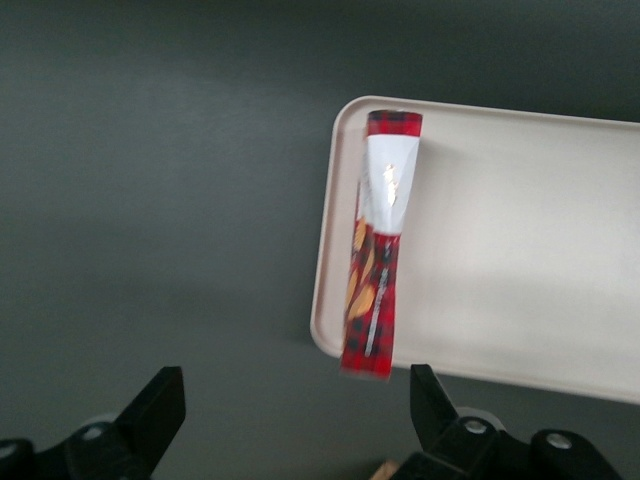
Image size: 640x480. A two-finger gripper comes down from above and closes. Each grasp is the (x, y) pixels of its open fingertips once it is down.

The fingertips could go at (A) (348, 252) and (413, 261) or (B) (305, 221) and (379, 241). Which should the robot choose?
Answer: A

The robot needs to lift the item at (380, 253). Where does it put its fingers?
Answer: [[340, 238], [425, 249]]

